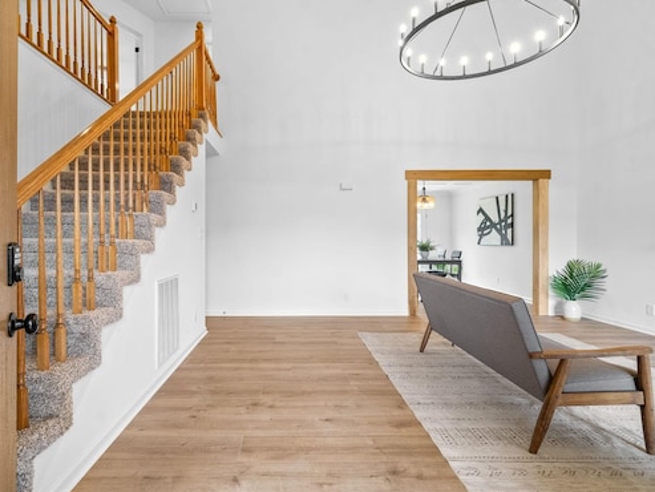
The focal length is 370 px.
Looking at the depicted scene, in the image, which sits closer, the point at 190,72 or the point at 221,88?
the point at 190,72

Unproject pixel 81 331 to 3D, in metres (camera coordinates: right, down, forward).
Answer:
(-1.24, 0.43, 1.76)

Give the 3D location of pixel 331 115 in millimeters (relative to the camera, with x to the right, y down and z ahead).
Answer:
(36, -1922, 5319)

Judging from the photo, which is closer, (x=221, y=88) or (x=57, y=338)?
(x=57, y=338)

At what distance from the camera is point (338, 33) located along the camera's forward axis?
17.4 ft

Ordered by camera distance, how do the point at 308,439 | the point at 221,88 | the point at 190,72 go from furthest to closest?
the point at 221,88, the point at 190,72, the point at 308,439

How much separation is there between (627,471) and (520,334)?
2.64ft

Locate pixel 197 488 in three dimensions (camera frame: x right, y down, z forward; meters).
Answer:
(-0.62, 1.13, 1.70)

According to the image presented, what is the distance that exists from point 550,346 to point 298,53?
191 inches

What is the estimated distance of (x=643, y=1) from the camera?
4.57m

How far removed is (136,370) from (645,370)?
2.94 m

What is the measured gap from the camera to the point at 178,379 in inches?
112

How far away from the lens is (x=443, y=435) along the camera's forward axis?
2.25 meters

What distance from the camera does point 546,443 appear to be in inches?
87.9

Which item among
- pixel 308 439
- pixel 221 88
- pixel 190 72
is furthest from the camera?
pixel 221 88

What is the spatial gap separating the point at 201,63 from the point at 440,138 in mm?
3454

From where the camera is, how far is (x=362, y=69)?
5352 millimetres

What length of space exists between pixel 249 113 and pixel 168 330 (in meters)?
3.45

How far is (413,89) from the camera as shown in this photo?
17.8ft

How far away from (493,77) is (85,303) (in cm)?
588

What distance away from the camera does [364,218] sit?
538 cm

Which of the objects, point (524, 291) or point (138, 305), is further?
point (524, 291)

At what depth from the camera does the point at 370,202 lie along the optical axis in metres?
5.39
